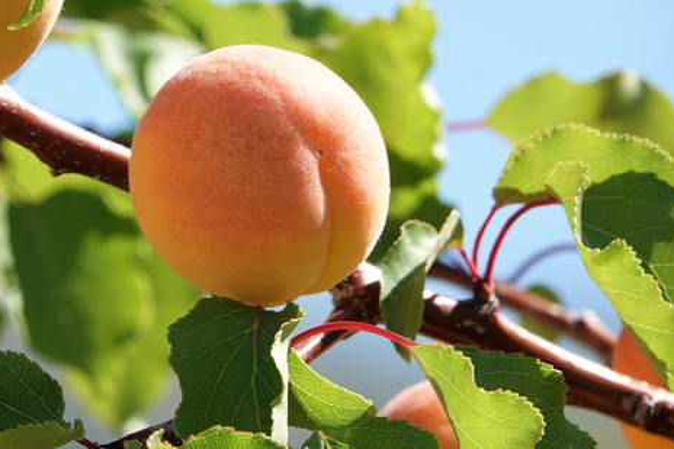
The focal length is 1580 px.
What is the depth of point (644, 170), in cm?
33.6
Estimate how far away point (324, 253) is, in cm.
28.8
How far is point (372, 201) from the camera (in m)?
0.29
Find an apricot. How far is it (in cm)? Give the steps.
Location: (260, 176)
Opposite edges: (159, 92), (362, 260)
Size in the image = sqrt((362 - 159)^2 + (260 - 92)^2) = 264 px
Physical size ≈ 4.8 cm
Depth = focal length * physical size / size in the image = 1580 * 4.8 / 264 = 28.7 cm
